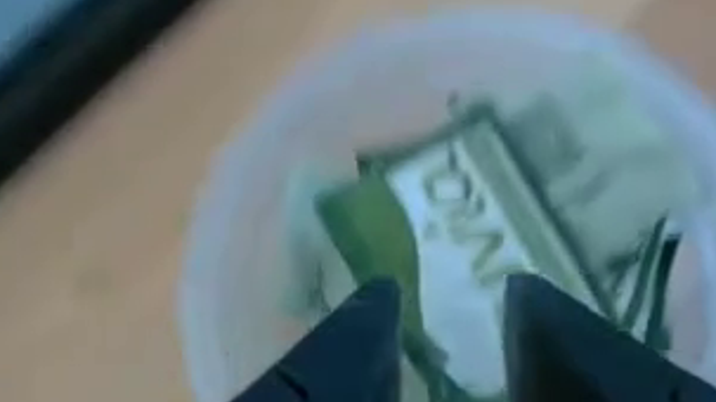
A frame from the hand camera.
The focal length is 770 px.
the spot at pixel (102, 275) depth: 21.1 cm
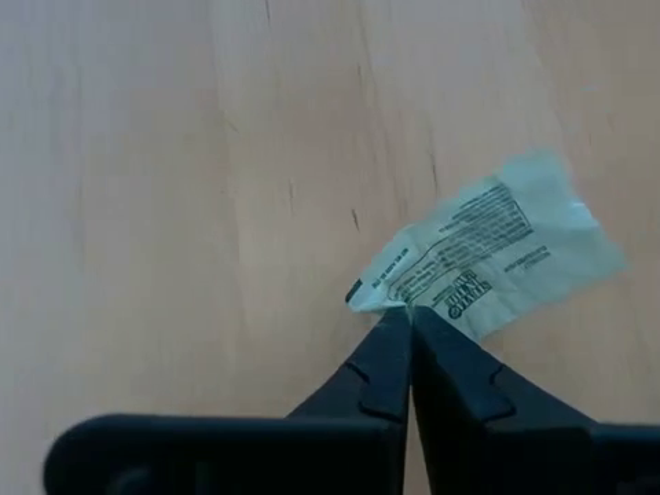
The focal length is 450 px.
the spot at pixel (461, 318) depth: 11.0 cm
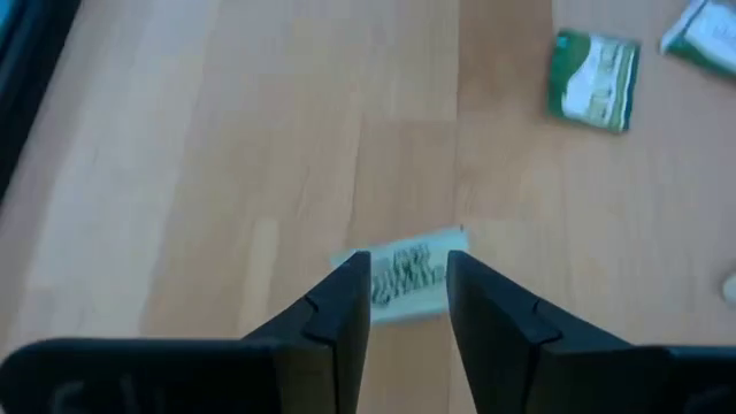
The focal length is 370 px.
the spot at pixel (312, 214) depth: 17.6 cm
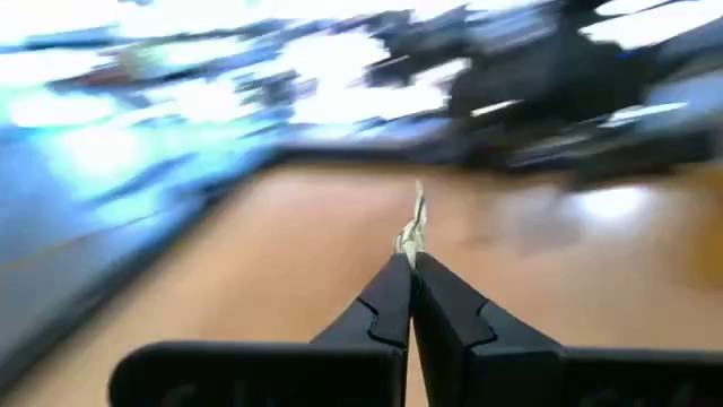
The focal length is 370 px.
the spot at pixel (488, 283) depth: 39.6 cm
